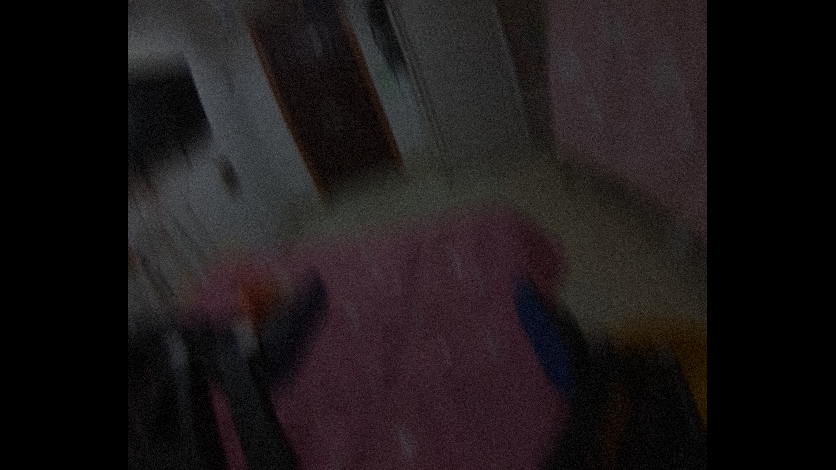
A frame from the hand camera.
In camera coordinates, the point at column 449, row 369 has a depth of 18cm.
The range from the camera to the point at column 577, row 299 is 95cm.
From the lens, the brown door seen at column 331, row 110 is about 230cm away.
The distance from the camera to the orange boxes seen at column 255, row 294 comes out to 28cm.
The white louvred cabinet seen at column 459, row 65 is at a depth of 165cm.
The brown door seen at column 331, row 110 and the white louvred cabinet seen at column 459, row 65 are 130cm apart.
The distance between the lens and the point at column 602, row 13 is 70cm.
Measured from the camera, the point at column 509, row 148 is 205cm away.
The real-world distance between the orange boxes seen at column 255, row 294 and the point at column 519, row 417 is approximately 30cm.
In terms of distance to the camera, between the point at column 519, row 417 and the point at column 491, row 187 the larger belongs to the point at column 491, row 187.
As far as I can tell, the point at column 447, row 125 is 188cm from the camera.
